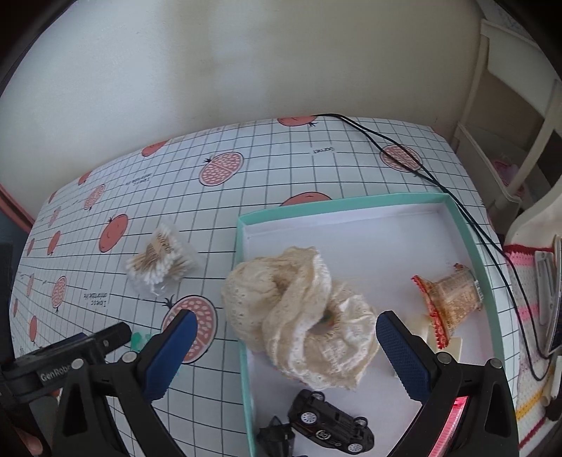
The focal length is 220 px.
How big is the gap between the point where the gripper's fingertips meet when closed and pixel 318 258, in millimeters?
39

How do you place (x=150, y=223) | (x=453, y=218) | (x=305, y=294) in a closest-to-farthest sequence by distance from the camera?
(x=305, y=294) < (x=453, y=218) < (x=150, y=223)

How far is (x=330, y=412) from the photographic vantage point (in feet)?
0.391

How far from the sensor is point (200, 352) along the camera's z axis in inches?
6.79

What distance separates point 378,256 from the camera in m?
0.192

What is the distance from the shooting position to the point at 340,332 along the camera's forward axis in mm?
126

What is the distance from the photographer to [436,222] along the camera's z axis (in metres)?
0.199

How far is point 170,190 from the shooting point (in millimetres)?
278

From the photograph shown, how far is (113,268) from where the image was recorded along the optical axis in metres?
0.229

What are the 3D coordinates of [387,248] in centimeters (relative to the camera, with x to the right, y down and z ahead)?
(10.1, 0.0, 19.4)

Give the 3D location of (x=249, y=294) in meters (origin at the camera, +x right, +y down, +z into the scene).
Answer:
(-0.022, 0.029, 0.133)

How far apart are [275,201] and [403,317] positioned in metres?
0.180

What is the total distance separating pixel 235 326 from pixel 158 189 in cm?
26.5

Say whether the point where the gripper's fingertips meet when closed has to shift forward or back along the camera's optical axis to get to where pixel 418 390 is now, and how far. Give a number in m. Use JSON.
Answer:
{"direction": "back", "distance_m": 0.073}

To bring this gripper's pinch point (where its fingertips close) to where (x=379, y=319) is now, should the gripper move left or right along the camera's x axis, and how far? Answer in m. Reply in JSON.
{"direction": "right", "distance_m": 0.048}

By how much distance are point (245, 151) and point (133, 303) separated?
0.256 meters

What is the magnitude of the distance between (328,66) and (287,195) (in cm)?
27.4

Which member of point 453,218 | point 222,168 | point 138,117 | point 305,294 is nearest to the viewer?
point 305,294

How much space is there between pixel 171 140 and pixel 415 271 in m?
0.454

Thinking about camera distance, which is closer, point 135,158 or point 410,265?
point 410,265

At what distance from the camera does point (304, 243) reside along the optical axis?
20.7cm

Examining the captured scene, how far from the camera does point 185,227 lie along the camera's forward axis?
0.240m

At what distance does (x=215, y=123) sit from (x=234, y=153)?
0.564ft

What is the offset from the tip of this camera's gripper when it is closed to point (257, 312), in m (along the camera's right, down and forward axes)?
(-0.017, 0.003, 0.000)

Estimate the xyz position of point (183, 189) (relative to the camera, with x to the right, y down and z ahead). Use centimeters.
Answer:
(-14.2, -8.3, 27.4)

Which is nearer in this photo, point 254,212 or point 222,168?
point 254,212
